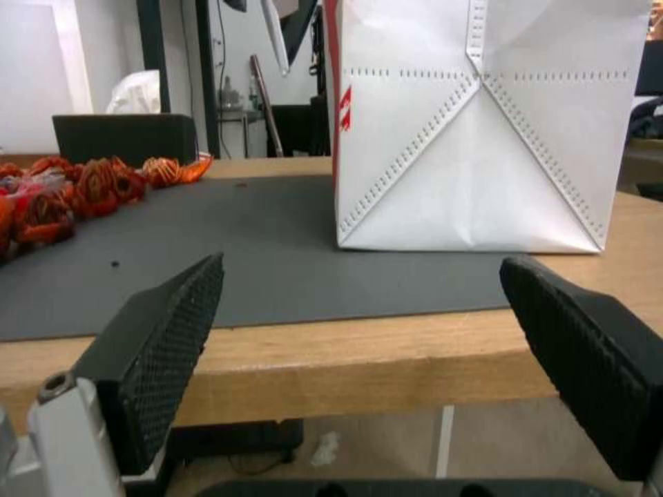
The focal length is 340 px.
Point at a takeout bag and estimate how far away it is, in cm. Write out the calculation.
Pixel: (469, 138)
Endpoints: (335, 126), (626, 126)
Span in the image = 626 - 335 = 291 px
Actual span ≈ 19.2 cm
Distance from the camera = focal length · actual span / span in the image = 340 · 19.2 / 291 = 22.4 cm
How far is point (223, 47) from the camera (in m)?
2.502
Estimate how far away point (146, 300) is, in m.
0.091
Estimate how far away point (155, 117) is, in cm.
65.2
